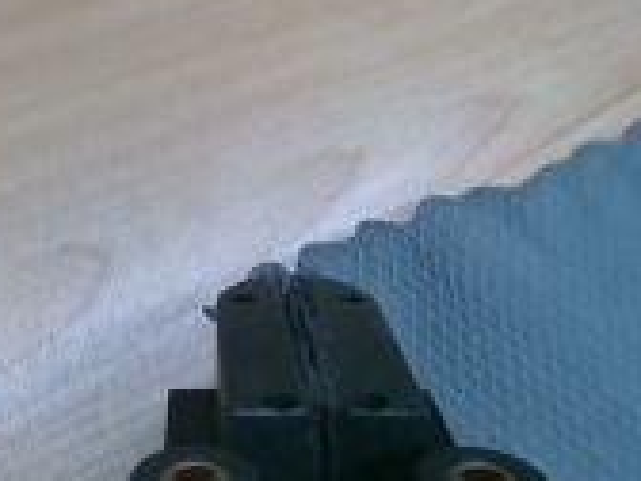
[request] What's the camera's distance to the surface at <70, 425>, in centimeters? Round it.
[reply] 12 centimetres
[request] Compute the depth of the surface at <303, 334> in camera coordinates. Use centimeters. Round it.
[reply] 10 centimetres
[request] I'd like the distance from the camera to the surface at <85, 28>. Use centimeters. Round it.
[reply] 16 centimetres
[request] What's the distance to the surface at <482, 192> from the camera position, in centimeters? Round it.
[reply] 16 centimetres
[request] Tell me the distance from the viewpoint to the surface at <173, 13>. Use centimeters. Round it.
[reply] 16 centimetres
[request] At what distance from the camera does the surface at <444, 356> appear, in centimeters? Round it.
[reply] 13 centimetres
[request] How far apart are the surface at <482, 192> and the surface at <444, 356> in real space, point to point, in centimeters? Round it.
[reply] 4 centimetres
